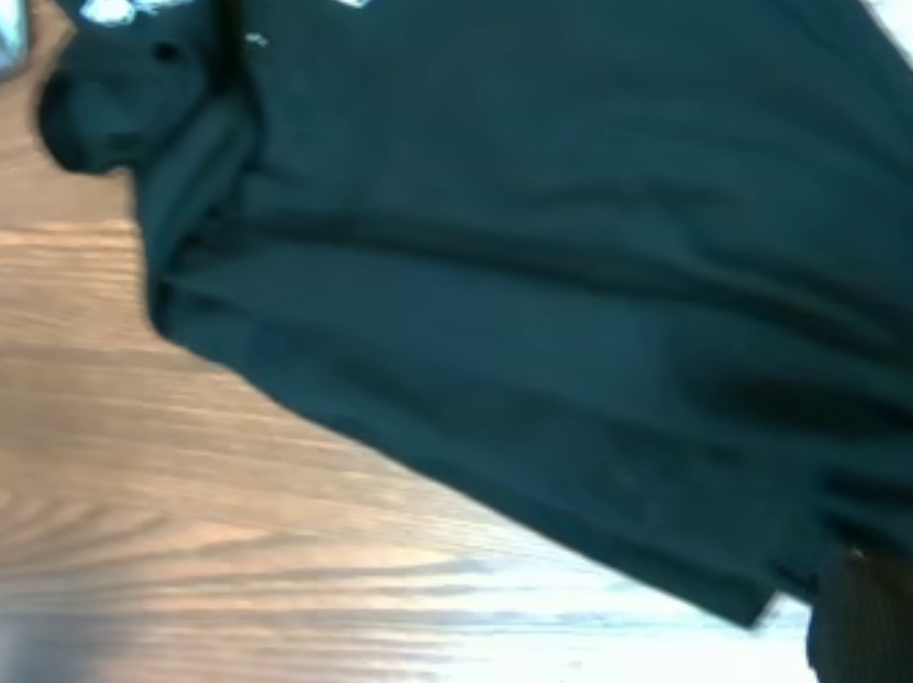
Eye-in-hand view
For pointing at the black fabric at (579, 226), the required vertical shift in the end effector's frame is down.
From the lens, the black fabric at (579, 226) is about 39.3 centimeters away.
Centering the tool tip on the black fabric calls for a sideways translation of 7.8 centimeters right.
